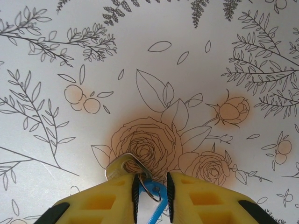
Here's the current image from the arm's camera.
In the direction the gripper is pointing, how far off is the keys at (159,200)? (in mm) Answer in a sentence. Depth-wise, along the approach, the keys at (159,200) lie in front of the fingers by 5 mm.
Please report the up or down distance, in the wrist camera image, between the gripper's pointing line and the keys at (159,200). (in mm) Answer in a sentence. The up/down move of the end effector in its own frame that lines it up with the keys at (159,200) is 21 mm down.
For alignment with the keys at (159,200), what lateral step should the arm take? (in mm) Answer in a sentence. The left-right offset of the keys at (159,200) with respect to the end effector is 4 mm right.
